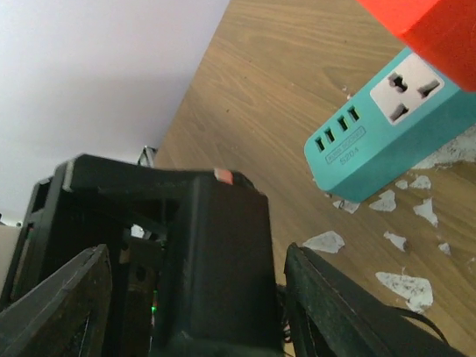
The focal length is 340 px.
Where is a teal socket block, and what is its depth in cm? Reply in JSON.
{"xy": [410, 109], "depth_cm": 19.0}
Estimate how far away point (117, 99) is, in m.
0.662
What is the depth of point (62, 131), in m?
0.663
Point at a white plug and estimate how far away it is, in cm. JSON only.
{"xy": [412, 82], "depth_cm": 19.4}
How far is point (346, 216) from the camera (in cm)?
24.1
